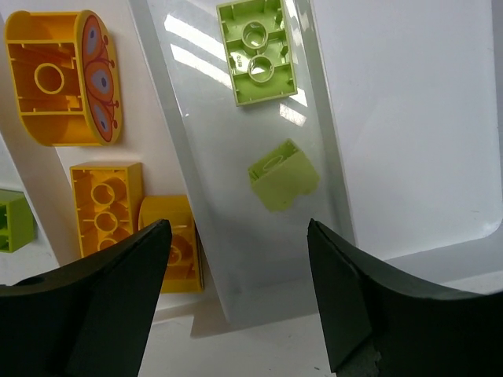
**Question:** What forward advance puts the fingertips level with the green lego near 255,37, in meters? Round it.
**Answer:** Estimated 0.08 m.

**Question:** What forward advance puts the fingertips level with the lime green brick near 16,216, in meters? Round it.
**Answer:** Estimated 0.02 m.

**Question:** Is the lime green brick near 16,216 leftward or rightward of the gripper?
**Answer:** left

